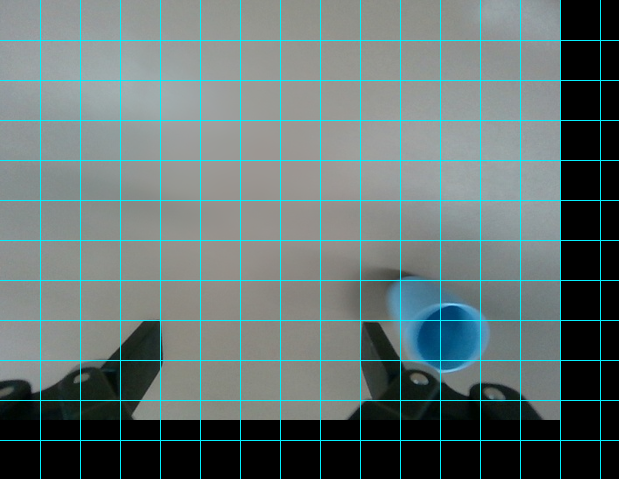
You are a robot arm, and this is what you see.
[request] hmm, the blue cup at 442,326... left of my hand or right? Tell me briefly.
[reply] It's right for the blue cup at 442,326.
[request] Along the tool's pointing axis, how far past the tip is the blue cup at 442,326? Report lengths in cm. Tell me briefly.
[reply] Roughly 21.6 centimetres.
